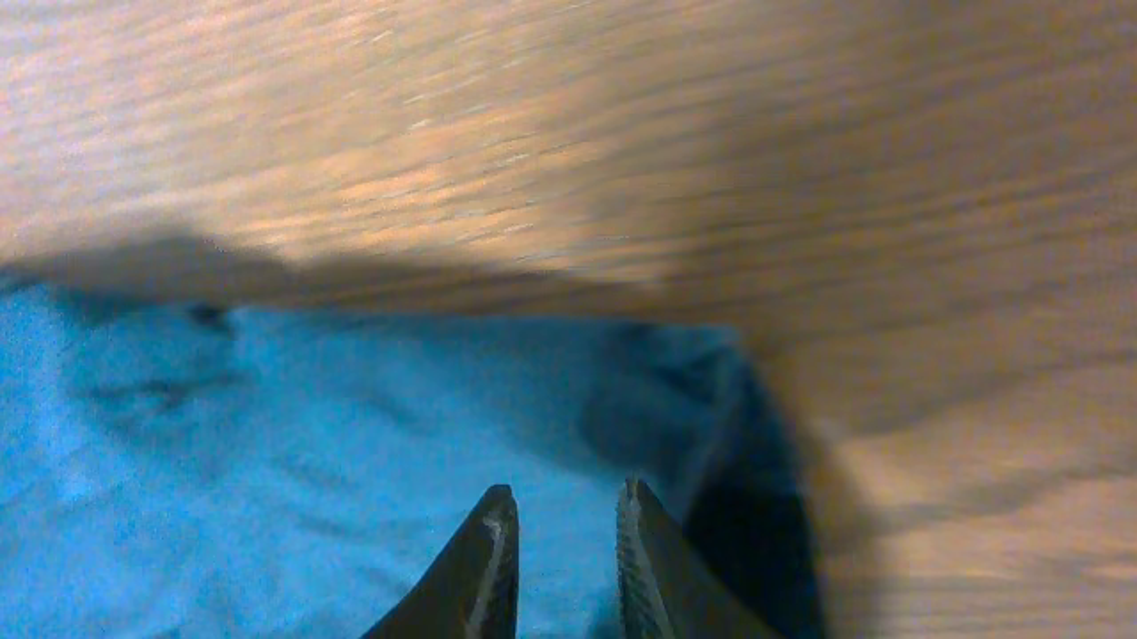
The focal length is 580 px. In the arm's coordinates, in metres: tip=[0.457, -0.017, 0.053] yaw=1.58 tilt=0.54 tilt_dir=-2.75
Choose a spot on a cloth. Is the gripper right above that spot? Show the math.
Cloth: at (254, 453)
Where the gripper would land: (612, 464)
Gap right in the picture ≈ -0.111 m
Gap up in the picture ≈ -0.002 m
Picture right, in the arm's axes = (cos(yaw), sin(yaw)) = (cos(1.58), sin(1.58)) = (-0.009, 1.000)
Picture up, in the arm's axes = (-sin(yaw), cos(yaw)) = (-1.000, -0.009)
Move = gap right * picture right + gap up * picture up = -0.111 * (-0.009, 1.000) + (-0.002) * (-1.000, -0.009) = (0.003, -0.111) m
Goal = tip + move = (0.457, -0.017) + (0.003, -0.111) = (0.460, -0.128) m
Distance to move = sqrt(0.003^2 + (-0.111)^2) = 0.111 m
Lined up (within 0.02 m)? 0.111 >= 0.02, so no
